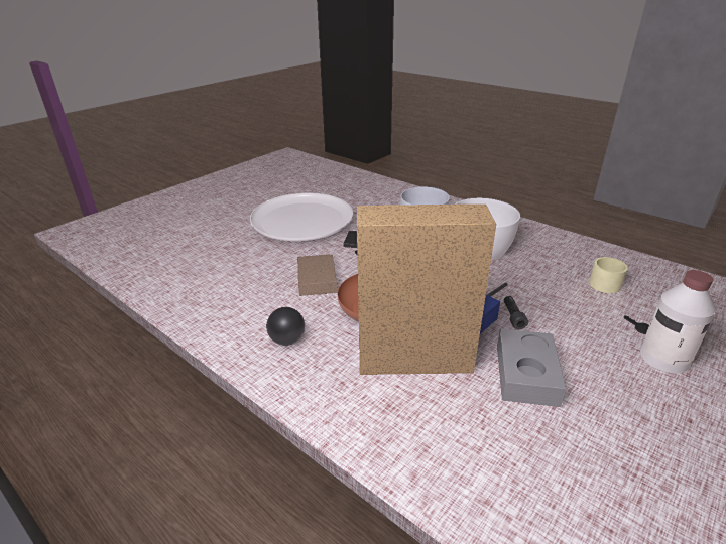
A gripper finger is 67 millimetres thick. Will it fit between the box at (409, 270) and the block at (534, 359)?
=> nope
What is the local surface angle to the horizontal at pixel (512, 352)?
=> 0°
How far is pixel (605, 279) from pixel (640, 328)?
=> 107 millimetres
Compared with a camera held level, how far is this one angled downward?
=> 33°
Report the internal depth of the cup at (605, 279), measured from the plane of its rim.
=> 36 millimetres
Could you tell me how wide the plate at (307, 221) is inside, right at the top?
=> 217 millimetres
